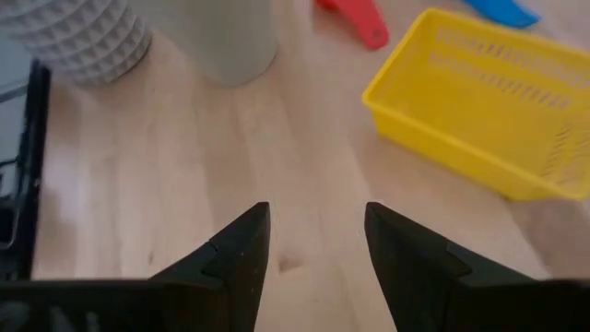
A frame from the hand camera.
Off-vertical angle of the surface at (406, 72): 12 deg
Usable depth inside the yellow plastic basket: 2.2 inches
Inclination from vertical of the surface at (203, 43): 9 deg
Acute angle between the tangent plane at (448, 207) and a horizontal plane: 0 deg
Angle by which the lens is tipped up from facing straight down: 26 deg
